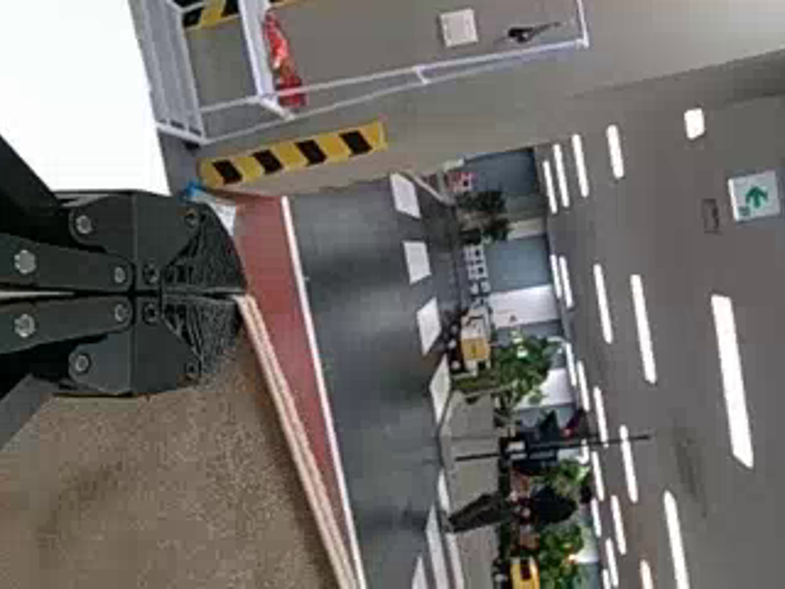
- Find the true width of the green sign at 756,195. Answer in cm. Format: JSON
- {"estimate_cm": 22.4}
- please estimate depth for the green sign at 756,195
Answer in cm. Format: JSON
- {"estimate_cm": 274.0}
